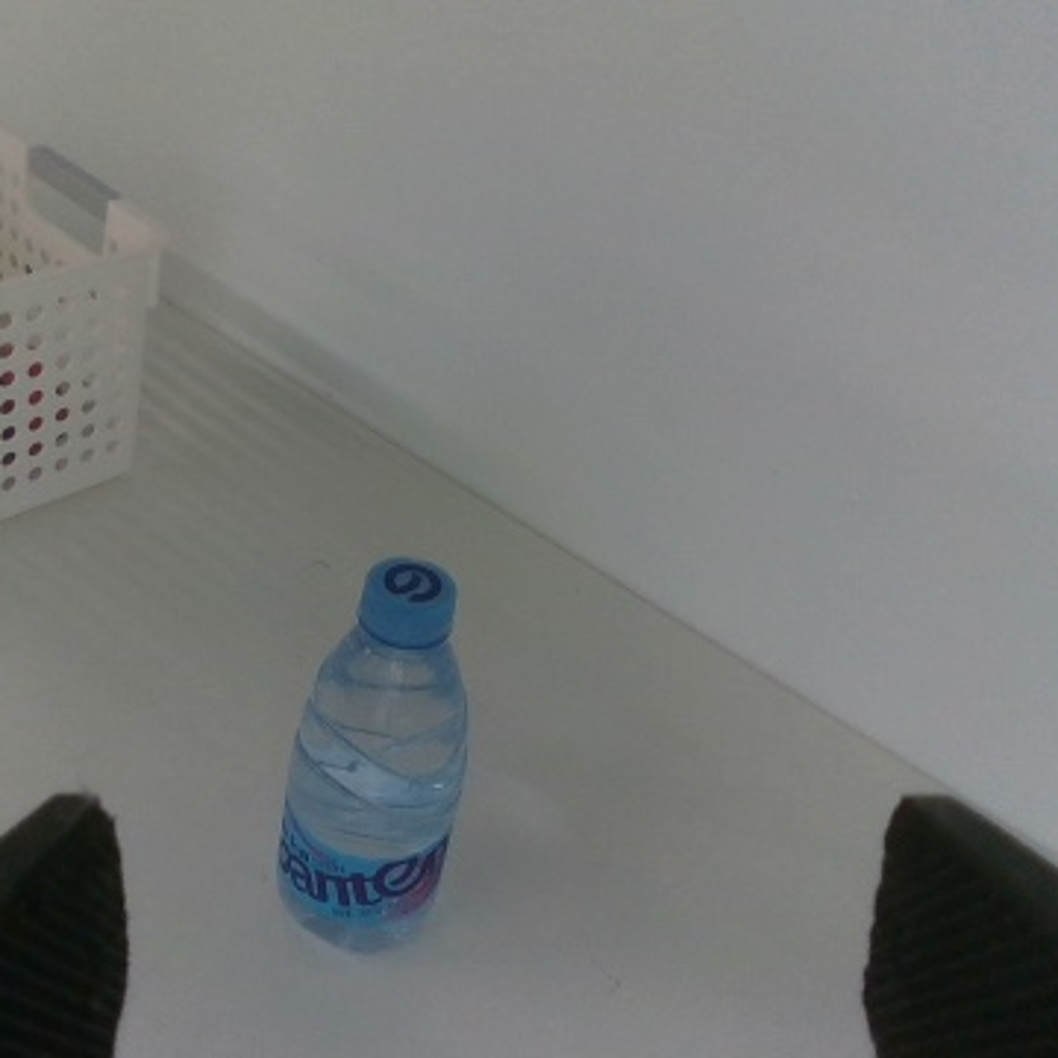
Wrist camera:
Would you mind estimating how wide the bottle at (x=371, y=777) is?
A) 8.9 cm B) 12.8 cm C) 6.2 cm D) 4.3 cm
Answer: C
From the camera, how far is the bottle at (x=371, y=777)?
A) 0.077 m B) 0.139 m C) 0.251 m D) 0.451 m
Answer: D
